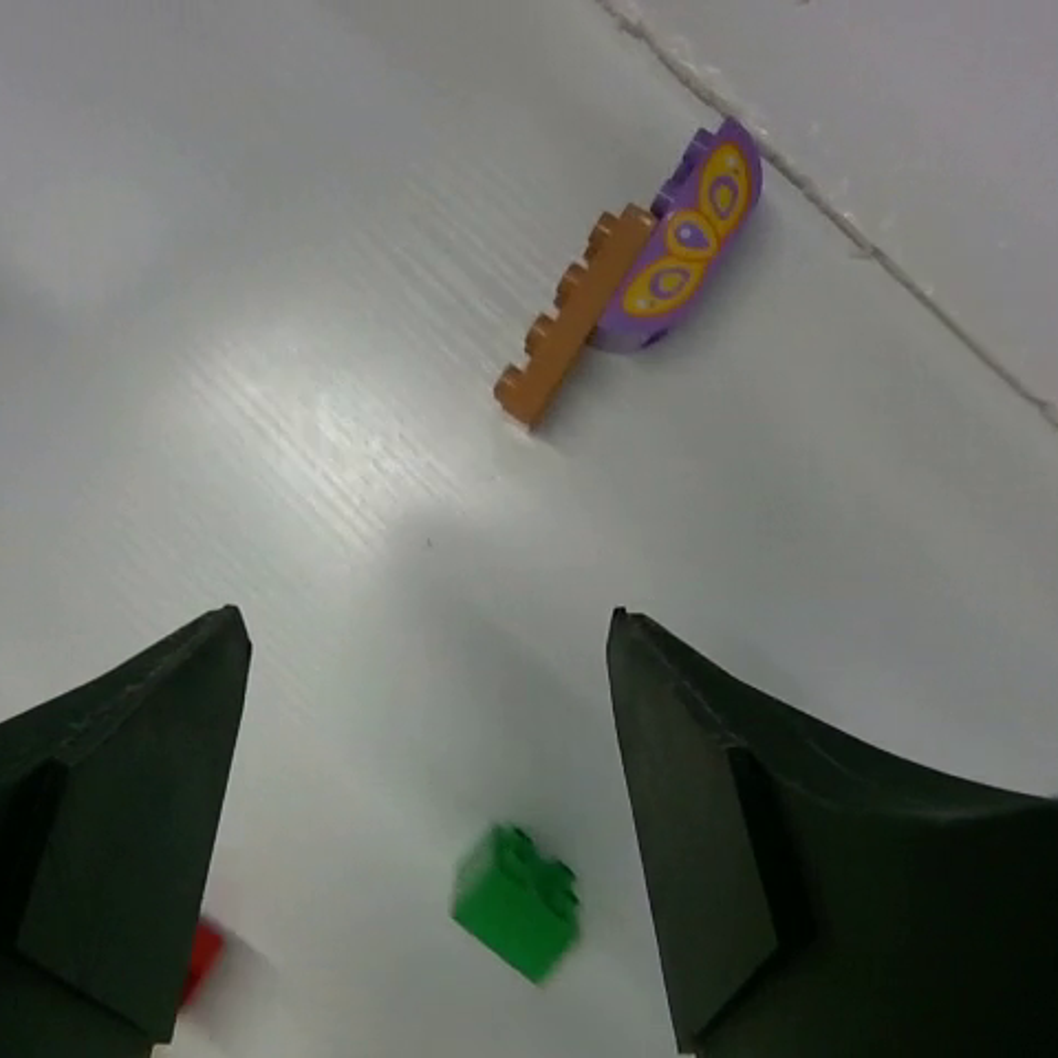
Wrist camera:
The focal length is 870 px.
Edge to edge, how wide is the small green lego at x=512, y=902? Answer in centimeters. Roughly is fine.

4

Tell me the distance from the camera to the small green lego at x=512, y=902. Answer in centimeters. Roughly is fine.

23

